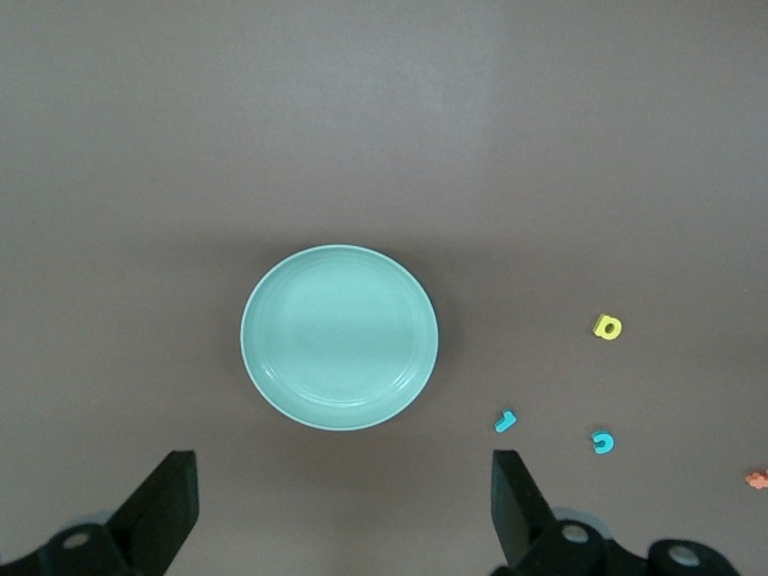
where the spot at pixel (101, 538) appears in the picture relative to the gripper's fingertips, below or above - Below
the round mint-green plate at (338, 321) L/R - Left
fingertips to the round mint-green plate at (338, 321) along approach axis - 0.35 metres
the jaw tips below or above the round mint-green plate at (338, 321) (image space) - Below
